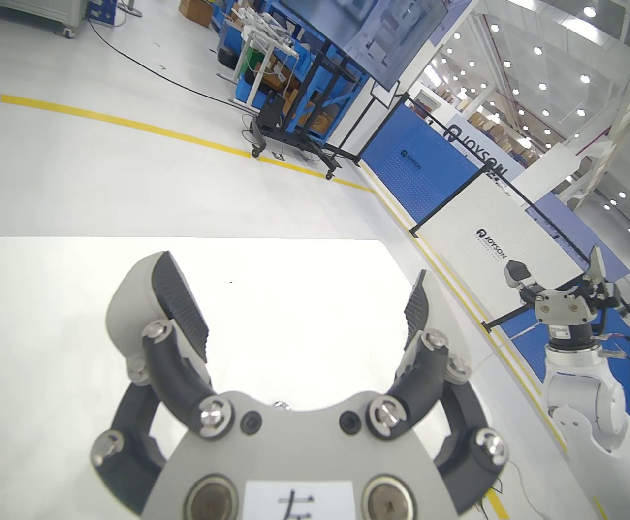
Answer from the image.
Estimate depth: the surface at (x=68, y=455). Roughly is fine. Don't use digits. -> Eighteen centimetres.
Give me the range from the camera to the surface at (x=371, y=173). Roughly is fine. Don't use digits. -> Three hundred seventy-seven centimetres.
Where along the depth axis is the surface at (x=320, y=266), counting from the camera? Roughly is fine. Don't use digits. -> Fifty-four centimetres.
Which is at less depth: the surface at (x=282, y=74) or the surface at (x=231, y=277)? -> The surface at (x=231, y=277).
